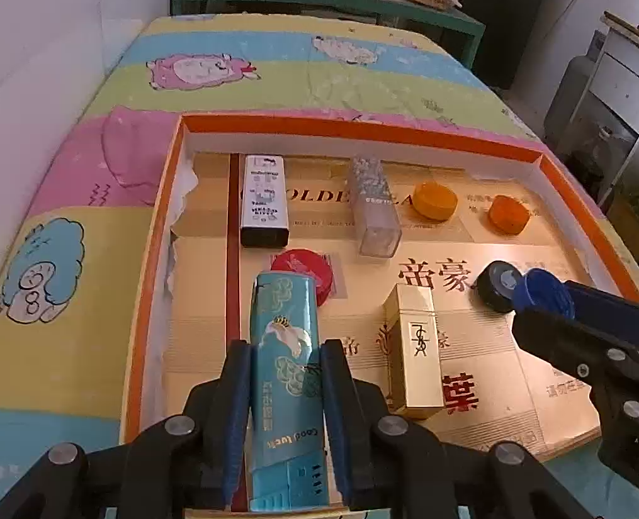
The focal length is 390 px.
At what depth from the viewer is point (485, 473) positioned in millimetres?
69

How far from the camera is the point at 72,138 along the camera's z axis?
25.5cm

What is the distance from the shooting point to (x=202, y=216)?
0.21m

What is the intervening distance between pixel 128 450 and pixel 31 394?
110mm

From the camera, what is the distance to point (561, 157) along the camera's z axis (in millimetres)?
1329

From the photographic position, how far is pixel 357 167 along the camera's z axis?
23.7 cm

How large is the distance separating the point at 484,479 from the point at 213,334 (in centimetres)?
12.8

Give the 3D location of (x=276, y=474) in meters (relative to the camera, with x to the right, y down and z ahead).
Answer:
(-0.011, 0.060, 0.096)

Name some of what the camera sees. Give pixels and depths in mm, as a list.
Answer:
- crowded tray (153, 255): 161 mm
- gold box (413, 354): 157 mm
- teal box (284, 377): 113 mm

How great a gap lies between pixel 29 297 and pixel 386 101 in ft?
1.16

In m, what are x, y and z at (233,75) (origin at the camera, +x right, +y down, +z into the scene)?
(-0.085, -0.189, 0.358)

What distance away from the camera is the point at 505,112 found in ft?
1.41

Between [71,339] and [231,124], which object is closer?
[71,339]

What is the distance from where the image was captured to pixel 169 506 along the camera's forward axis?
0.05 meters

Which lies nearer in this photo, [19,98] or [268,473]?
[268,473]

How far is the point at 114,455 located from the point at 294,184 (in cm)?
20.2

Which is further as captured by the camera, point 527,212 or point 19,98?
point 527,212

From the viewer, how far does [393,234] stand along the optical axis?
0.20 metres
